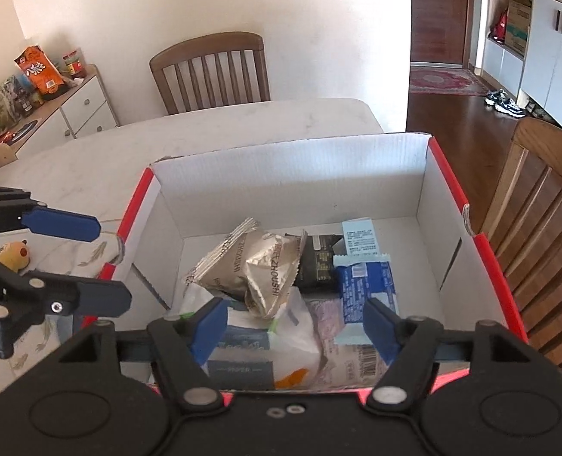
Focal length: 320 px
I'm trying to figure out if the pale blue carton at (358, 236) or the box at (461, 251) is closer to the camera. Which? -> box
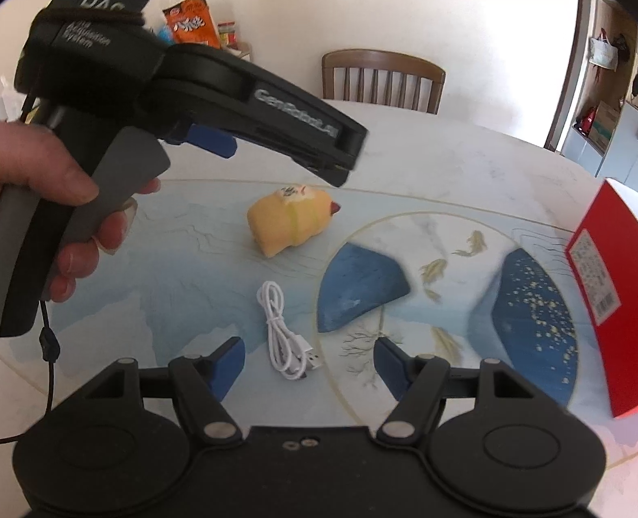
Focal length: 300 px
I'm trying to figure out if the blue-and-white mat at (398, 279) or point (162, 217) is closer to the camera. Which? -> blue-and-white mat at (398, 279)
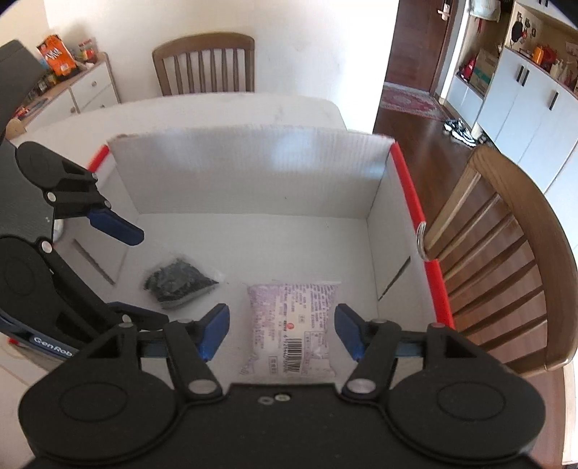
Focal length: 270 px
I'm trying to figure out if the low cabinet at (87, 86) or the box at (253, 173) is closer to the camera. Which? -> box
